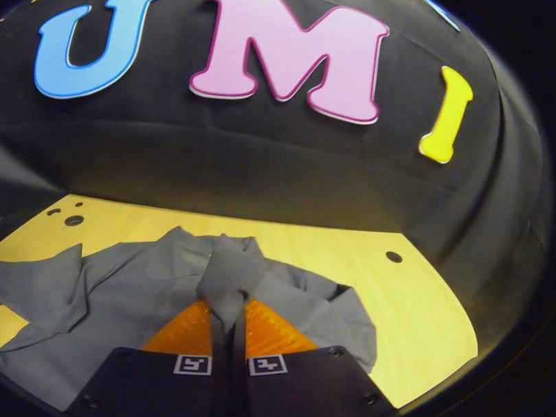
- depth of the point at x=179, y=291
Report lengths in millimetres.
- about 314 mm
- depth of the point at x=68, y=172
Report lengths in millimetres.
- about 368 mm
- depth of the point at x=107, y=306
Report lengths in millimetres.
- about 231 mm
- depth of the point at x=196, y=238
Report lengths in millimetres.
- about 439 mm
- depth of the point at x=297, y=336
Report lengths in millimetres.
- about 90 mm
